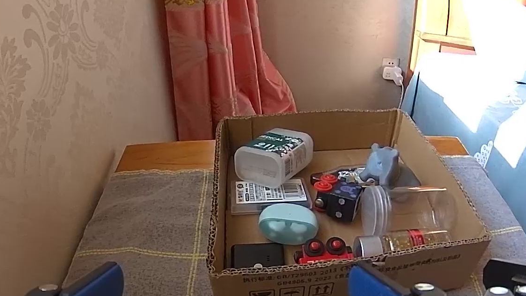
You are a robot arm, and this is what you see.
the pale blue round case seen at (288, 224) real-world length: 0.06 metres
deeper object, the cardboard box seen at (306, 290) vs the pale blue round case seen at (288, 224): the pale blue round case
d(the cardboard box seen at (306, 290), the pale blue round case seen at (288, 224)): 0.08 metres
